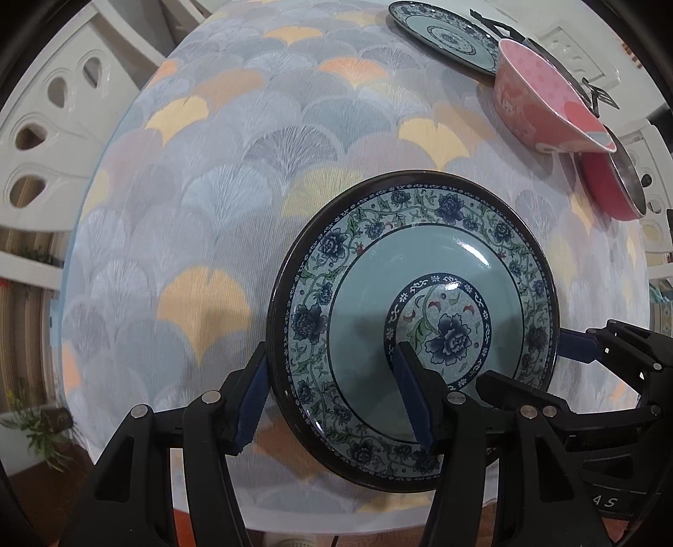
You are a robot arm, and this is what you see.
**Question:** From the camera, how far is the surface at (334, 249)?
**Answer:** 12.5 centimeters

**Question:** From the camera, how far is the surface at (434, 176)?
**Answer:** 12.8 centimeters

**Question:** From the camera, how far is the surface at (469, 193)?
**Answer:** 13.1 centimeters

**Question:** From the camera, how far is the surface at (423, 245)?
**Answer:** 13.5 centimeters

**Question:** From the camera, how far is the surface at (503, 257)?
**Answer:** 13.7 centimeters

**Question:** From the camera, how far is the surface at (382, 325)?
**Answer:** 12.5 centimeters

